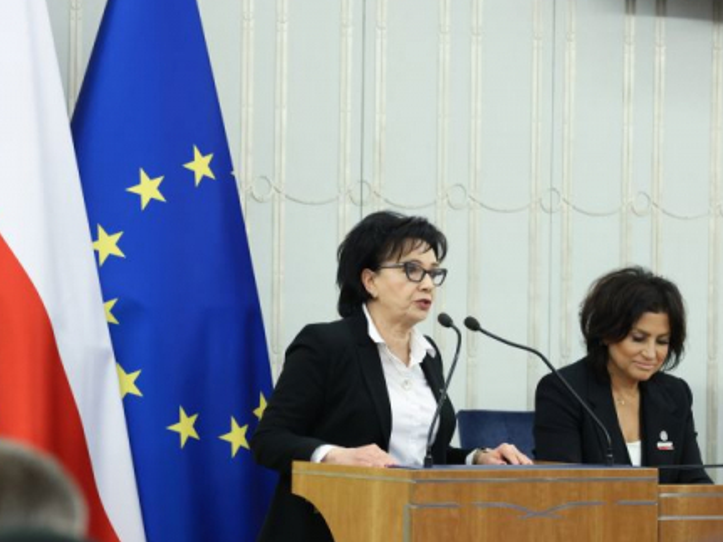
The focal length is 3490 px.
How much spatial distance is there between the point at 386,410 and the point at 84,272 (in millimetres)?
1633

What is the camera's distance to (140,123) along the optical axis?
1143 centimetres

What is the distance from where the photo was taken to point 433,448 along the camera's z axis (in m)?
9.82

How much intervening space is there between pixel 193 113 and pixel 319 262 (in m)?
1.51

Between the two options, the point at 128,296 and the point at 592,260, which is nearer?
the point at 128,296

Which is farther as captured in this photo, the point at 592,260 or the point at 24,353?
the point at 592,260

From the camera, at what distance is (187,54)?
11.5 meters

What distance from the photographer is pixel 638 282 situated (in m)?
10.9

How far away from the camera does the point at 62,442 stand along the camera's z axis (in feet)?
35.0

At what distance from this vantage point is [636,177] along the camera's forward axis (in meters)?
13.8

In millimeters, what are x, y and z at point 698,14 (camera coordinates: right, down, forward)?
(1359, -1035, 14054)

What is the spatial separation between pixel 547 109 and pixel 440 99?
1.71 feet

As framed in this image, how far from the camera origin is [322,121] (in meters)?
13.0

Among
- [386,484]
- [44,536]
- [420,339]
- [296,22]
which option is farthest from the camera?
[296,22]

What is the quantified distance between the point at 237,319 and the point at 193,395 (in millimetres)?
319

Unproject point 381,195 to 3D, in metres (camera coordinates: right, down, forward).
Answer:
(0.08, -0.28, 13.06)

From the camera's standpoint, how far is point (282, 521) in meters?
9.59

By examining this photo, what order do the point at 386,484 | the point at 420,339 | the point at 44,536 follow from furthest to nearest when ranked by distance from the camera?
the point at 420,339, the point at 386,484, the point at 44,536

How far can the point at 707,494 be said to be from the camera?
894 cm

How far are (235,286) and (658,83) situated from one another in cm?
298

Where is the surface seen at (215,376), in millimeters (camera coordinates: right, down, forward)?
(-476, 345, 11388)

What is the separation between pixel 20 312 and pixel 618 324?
1.82 metres
